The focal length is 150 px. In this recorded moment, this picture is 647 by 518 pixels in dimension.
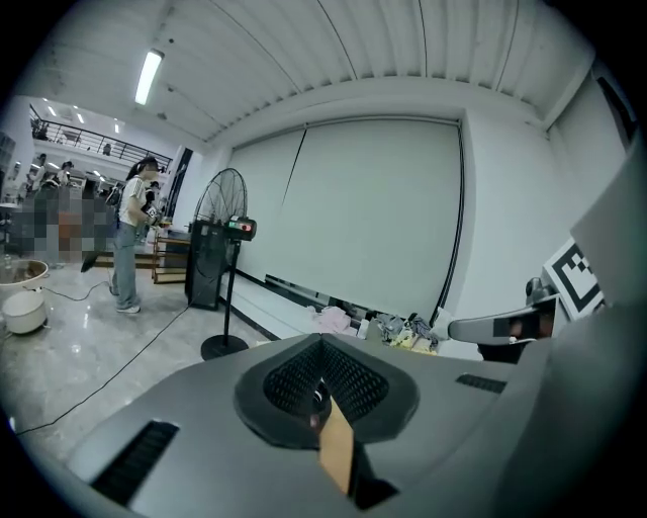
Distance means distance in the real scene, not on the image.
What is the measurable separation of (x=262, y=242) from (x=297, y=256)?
0.551 metres

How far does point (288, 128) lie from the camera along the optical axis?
65.23 inches

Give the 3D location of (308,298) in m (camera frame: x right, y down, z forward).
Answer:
(-0.142, 0.405, 1.664)

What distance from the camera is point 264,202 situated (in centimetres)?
176.9

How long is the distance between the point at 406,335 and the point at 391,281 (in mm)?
441

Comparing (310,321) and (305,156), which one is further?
(305,156)

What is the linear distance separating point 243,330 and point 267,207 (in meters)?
1.445

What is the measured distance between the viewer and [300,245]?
151.3 cm

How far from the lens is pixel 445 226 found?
3.266 feet

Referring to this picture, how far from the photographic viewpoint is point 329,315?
1286 mm

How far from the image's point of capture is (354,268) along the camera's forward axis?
4.234 ft

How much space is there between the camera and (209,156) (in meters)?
2.389

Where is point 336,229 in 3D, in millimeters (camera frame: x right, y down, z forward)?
(132, -305, 1363)

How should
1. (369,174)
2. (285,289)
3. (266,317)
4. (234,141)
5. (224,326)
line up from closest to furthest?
(224,326), (369,174), (266,317), (285,289), (234,141)

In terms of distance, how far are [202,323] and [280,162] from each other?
6.854ft

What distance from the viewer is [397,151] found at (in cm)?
112.8

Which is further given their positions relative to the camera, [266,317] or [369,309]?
[266,317]

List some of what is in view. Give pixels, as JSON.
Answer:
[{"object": "tan paper slip", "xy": [335, 451]}]
